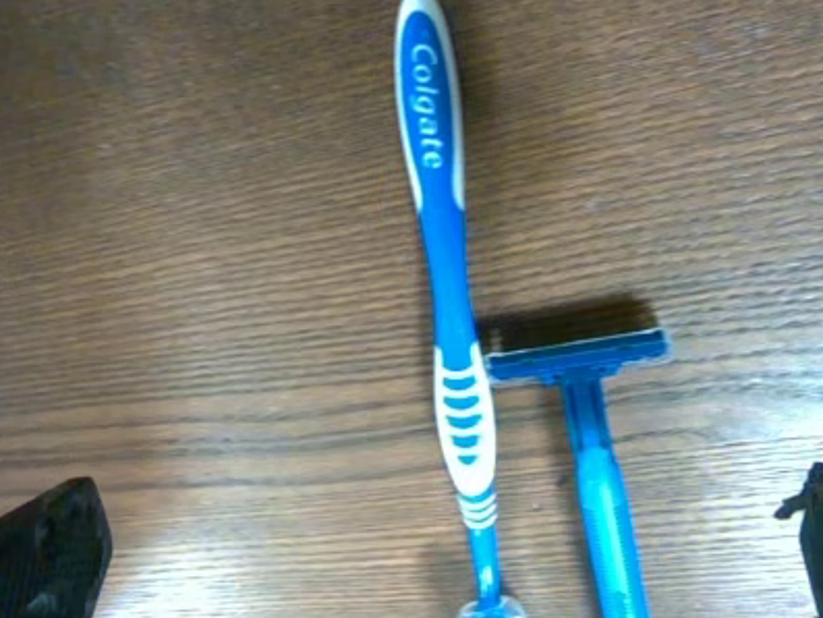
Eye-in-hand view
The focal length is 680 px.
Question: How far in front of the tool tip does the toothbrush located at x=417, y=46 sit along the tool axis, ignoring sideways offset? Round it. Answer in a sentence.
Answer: The axial distance from the jaws to the toothbrush located at x=417, y=46 is 8 cm.

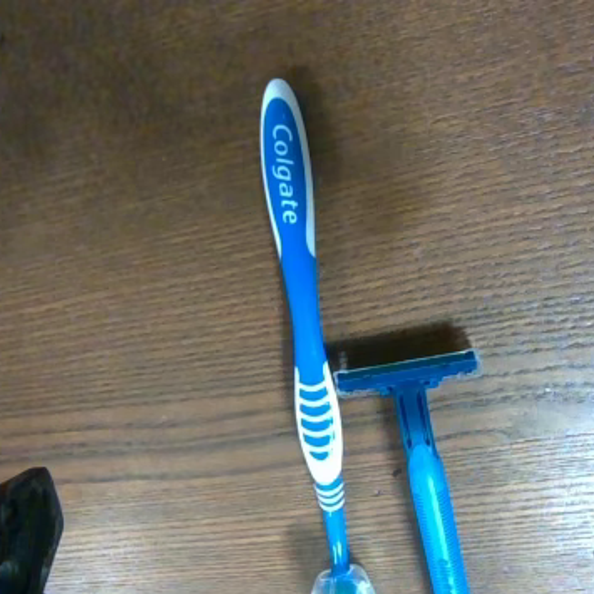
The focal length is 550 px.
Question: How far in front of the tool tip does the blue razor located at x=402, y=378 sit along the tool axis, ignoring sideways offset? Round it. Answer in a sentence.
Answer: The axial distance from the jaws to the blue razor located at x=402, y=378 is 6 cm.

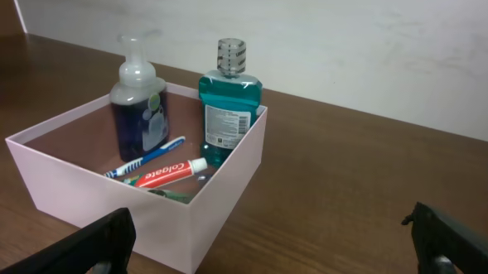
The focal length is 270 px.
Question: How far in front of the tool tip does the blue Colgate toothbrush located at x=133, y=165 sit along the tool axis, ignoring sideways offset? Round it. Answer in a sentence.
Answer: The axial distance from the jaws to the blue Colgate toothbrush located at x=133, y=165 is 23 cm.

